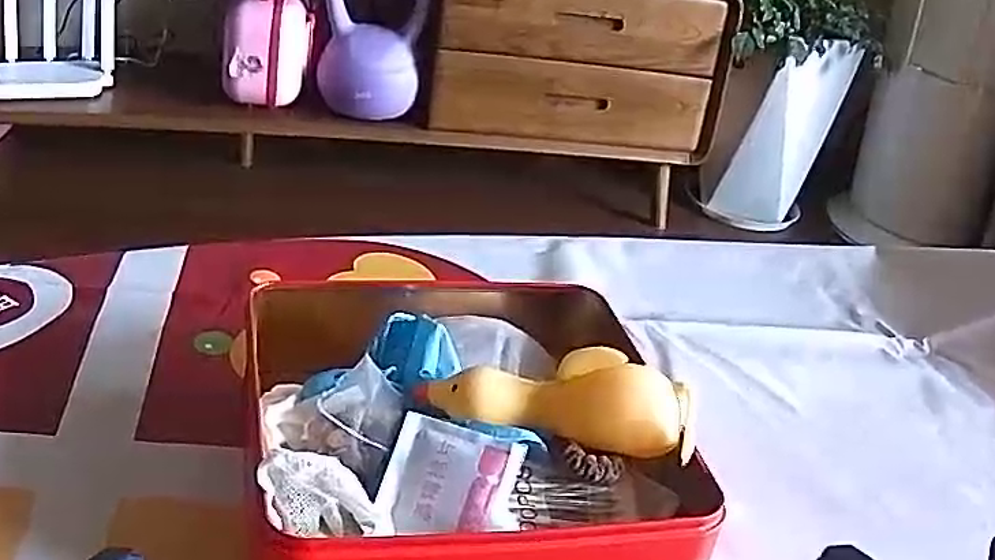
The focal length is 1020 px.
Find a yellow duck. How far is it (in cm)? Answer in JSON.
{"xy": [609, 403], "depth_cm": 41.3}
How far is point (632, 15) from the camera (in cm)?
169.7
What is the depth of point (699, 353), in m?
0.610
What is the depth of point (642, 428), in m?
0.411
